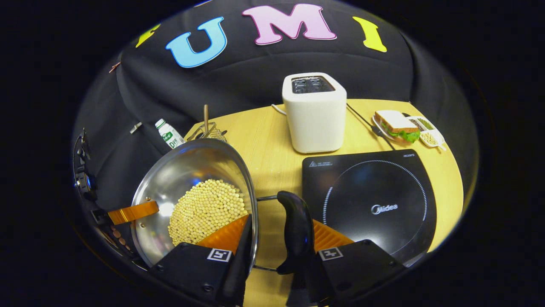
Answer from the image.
Compute the depth of the pot at (191, 200) in camera coordinates. In cm, please. Digits only.
Answer: 19.6
How far does the cooktop at (370, 204) lie from the point of view of this shot (cm)? Digits only.
Answer: 15.5
Range to the spot at pixel (271, 152) (cm)? Digits only.
Answer: 35.0
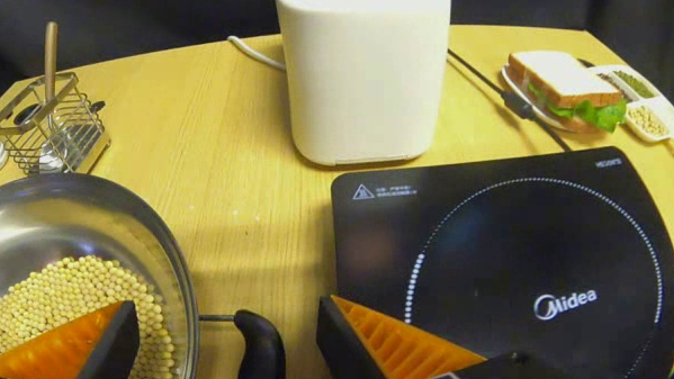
Compute the depth of the spot at pixel (318, 223) in camera coordinates. In cm, please. Digits only.
Answer: 27.0
How far does the spot at pixel (358, 190) lie from the point of view of this shot (cm)? Digits only.
Answer: 22.8
Range to the spot at pixel (370, 74) (cm)? Digits only.
Answer: 23.2
